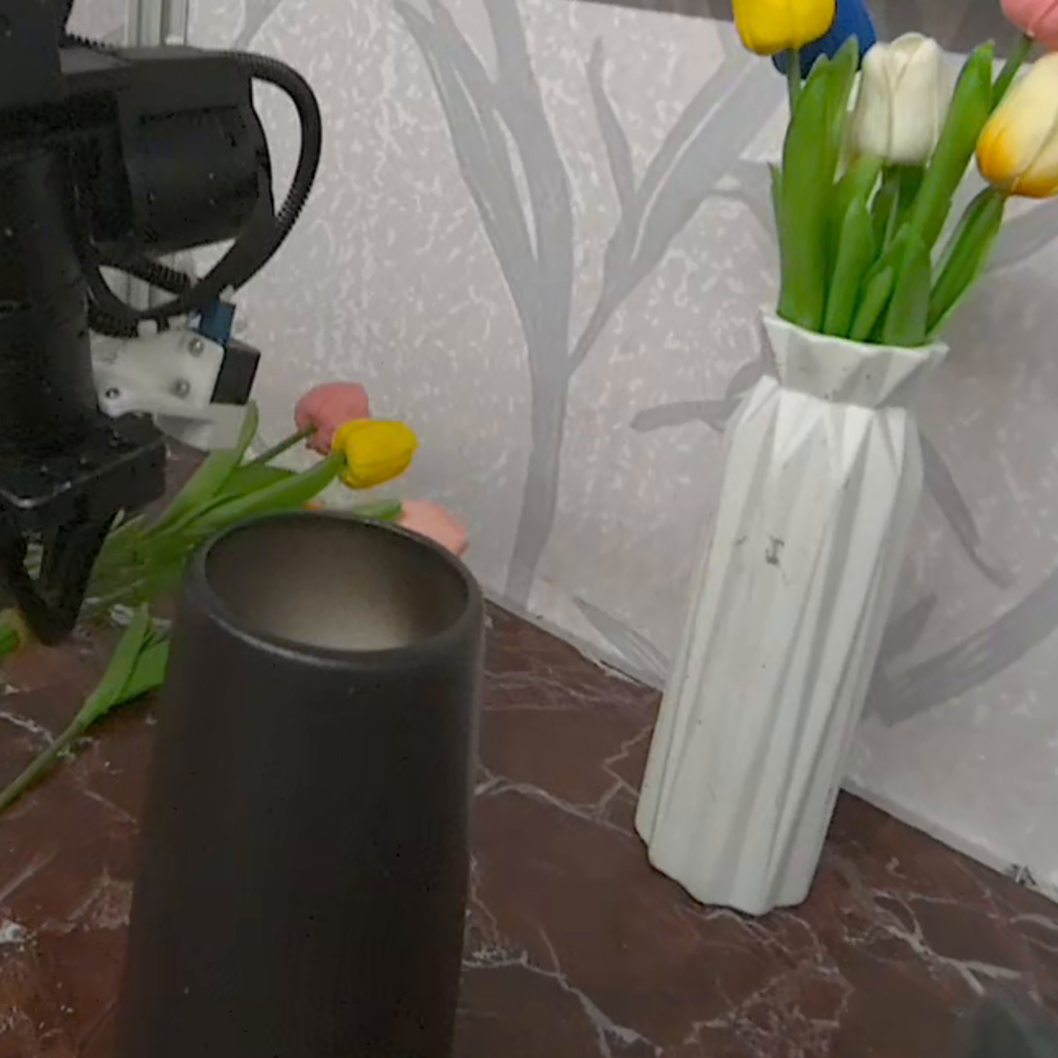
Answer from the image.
**If you average the pixel positions of the white vase near <800, 567> and the black vase near <298, 909>, is the result to the right or left of the black vase near <298, 909>?
(a) right
(b) left**
a

**Dragging the white vase near <800, 567> to the left in the image: toward the centre or away from the centre?
(a) away from the centre
(b) toward the centre**
b

